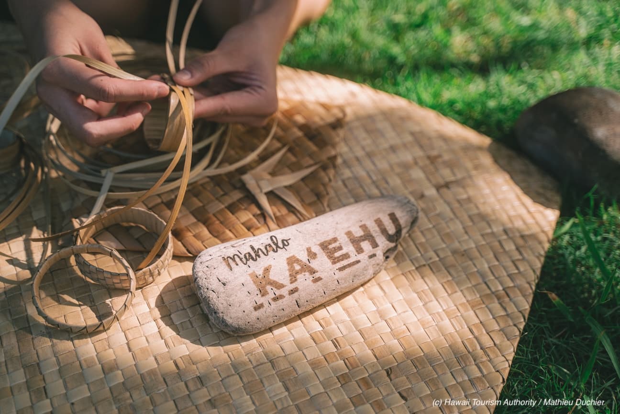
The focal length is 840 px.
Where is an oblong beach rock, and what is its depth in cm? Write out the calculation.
Location: (299, 263)
Endpoints: (202, 304), (416, 214)
Apparent size = sqrt((416 - 202)**2 + (304 - 214)**2) = 232 px
Physical size ~ 16.8 cm
Depth = focal length * physical size / apparent size = 840 * 16.8 / 232 = 60.8 cm
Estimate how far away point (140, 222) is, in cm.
64.9
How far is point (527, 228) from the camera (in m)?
0.698
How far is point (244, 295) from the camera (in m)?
0.590
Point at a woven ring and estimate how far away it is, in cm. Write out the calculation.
Location: (66, 256)
Endpoints: (32, 293), (135, 281)
Apparent size = sqrt((135 - 32)**2 + (293 - 281)**2) = 104 px
Physical size ~ 7.3 cm
Depth = focal length * physical size / apparent size = 840 * 7.3 / 104 = 59.0 cm
